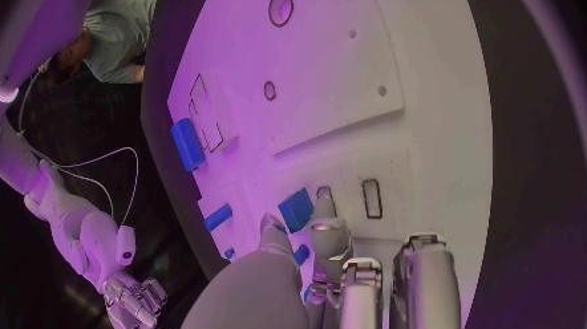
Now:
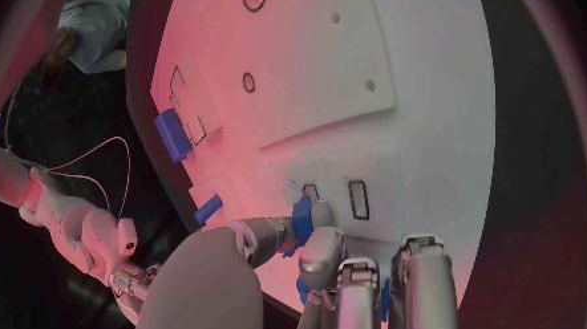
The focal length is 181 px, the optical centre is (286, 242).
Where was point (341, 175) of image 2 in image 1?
[356, 175]
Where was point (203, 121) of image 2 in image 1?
[222, 128]
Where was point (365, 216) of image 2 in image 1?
[378, 215]
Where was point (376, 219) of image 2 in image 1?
[388, 217]
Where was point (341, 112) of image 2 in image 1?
[357, 115]
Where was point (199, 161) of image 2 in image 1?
[211, 171]
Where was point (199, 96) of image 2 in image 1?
[219, 103]
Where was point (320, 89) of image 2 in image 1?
[338, 95]
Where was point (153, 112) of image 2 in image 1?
[168, 122]
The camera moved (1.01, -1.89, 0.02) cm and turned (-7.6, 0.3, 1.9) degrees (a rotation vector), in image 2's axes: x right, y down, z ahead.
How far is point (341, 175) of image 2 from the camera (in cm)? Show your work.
Same point in image 1: (356, 175)
Lens distortion: too large to triangulate
Estimated depth ≈ 11.1 cm
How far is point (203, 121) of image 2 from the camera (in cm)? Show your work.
Same point in image 1: (222, 128)
Lens distortion: too large to triangulate
Estimated depth ≈ 15.3 cm
